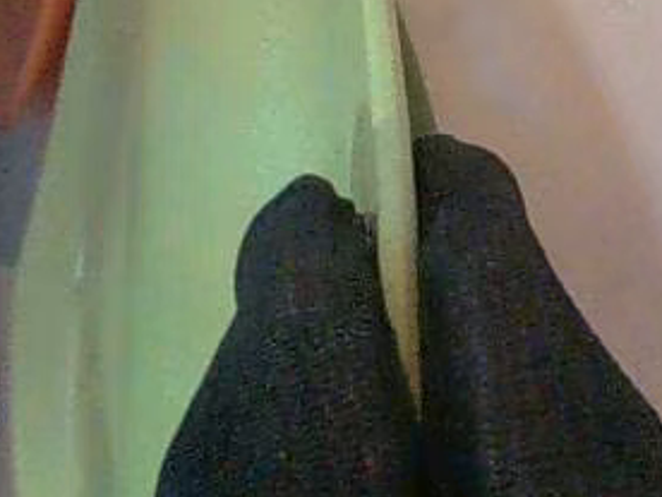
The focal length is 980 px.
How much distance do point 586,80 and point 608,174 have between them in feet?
0.037

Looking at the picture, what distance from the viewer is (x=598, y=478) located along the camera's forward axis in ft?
0.210

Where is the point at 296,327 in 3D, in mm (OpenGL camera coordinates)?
(-3, -6, -71)

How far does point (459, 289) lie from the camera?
0.247 ft

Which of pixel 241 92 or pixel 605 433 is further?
pixel 241 92

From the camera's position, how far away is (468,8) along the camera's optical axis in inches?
4.89

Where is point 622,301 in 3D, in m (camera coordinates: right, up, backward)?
(0.029, -0.005, -0.100)

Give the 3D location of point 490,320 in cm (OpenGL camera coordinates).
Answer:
(1.1, -0.5, -7.2)

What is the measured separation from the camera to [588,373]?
0.232 ft

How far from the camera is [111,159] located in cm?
24.1

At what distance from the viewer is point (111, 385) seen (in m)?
0.238

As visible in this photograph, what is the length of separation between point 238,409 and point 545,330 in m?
0.023

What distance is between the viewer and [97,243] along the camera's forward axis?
25.1cm

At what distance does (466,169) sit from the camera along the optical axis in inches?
3.78

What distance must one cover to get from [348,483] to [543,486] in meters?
0.012

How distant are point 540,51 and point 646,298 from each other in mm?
32

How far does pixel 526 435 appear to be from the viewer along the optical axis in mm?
65

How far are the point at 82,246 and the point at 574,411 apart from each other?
8.25 inches
